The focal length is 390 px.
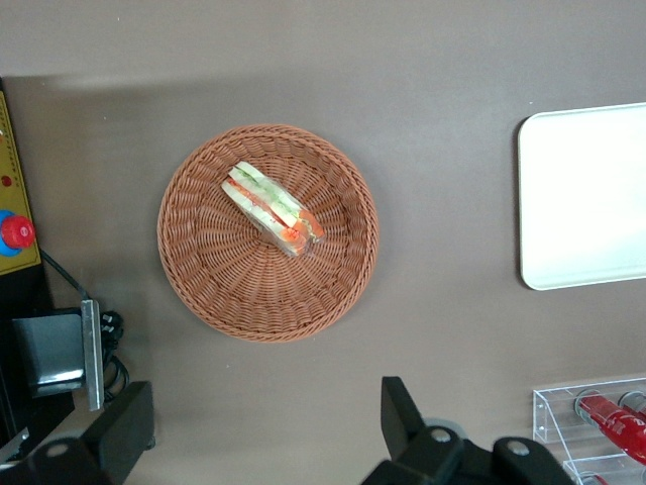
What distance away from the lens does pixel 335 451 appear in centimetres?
64.1

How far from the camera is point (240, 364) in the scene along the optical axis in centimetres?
60.7

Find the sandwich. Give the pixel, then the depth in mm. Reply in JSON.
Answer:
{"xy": [273, 209], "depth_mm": 461}

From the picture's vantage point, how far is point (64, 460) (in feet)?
0.314

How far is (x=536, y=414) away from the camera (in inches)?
25.61

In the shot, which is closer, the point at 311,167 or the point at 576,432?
the point at 311,167

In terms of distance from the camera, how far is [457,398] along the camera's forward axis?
0.638m

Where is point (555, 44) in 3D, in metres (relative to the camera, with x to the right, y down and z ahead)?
(0.330, -0.290, 0.558)

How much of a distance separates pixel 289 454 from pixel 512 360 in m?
0.394

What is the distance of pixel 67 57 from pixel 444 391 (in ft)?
2.425

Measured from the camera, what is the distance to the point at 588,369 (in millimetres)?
643

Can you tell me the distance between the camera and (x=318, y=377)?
2.030ft

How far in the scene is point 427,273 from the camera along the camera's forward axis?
1.973 feet

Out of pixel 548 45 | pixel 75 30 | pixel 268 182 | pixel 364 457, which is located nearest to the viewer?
pixel 268 182

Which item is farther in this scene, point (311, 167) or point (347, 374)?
point (347, 374)

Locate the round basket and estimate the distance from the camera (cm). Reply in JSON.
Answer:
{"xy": [202, 263], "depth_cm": 56.3}

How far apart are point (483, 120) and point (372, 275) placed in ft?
0.915

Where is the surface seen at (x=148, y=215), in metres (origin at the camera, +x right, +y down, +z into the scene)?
(-0.255, -0.046, 0.563)

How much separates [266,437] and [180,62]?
57.7cm
